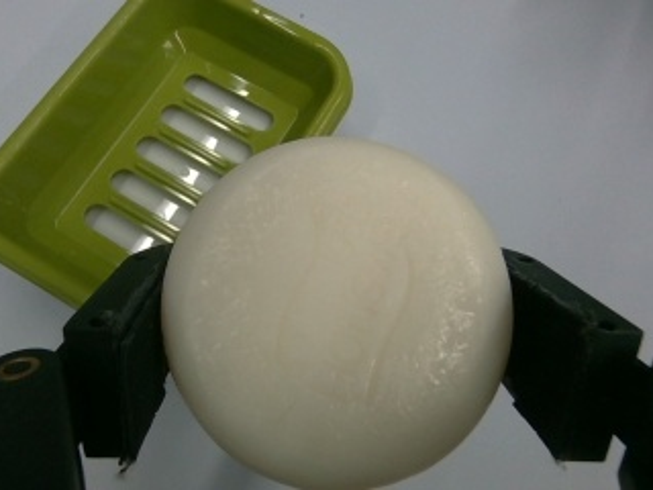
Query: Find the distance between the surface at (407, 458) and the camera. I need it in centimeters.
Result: Approximately 7.2cm.
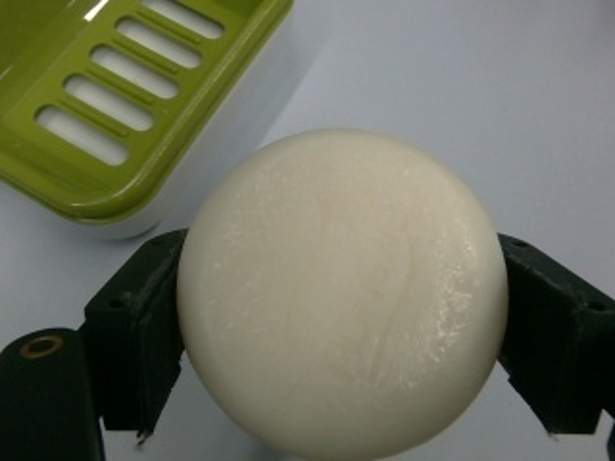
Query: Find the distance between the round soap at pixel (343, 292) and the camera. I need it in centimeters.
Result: Approximately 7.4cm.
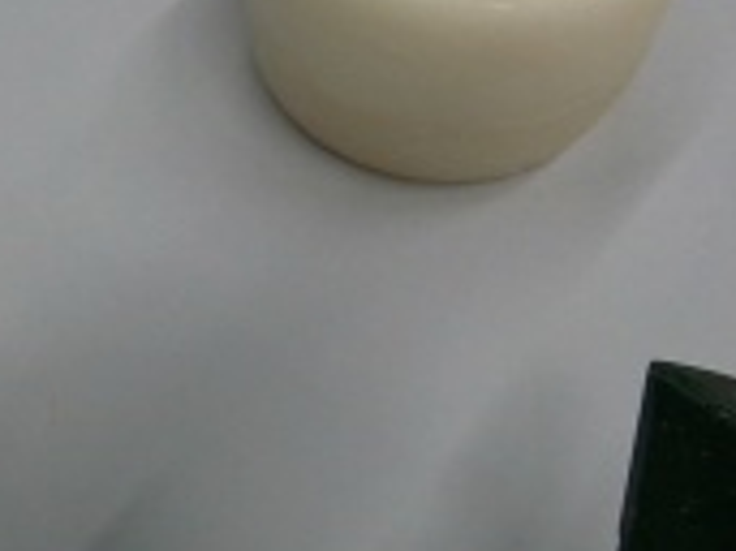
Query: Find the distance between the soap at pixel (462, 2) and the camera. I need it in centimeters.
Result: Approximately 13.3cm.
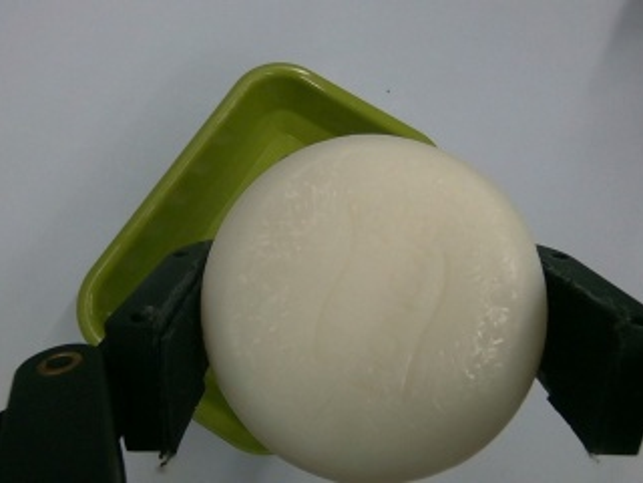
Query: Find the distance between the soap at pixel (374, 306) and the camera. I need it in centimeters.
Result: Approximately 7.4cm.
